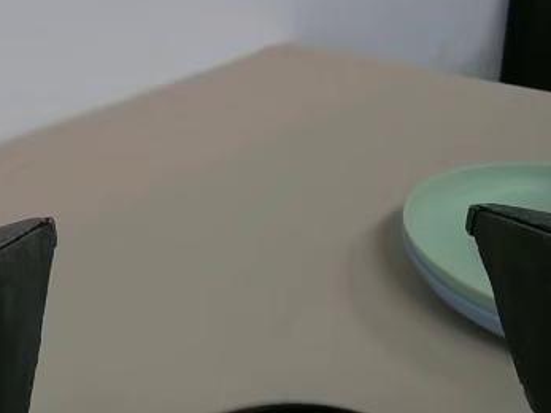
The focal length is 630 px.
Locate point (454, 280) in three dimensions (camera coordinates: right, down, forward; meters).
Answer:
(0.088, 0.036, 0.327)

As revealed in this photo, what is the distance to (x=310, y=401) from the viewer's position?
30.3cm

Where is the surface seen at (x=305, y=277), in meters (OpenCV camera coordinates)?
(0.017, 0.042, 0.387)

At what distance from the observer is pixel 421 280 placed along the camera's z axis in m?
0.380

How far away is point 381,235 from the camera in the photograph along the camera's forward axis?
42.4 centimetres

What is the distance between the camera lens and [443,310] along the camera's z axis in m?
0.356

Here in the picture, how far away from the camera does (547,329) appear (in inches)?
3.47

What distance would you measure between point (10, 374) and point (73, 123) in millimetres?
568

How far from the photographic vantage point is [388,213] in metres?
0.448

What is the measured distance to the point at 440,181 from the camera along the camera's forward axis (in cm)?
43.2

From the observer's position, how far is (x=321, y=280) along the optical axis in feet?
1.261

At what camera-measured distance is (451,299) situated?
33.8 cm

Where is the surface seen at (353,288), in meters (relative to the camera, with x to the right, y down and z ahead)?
(0.044, 0.047, 0.376)
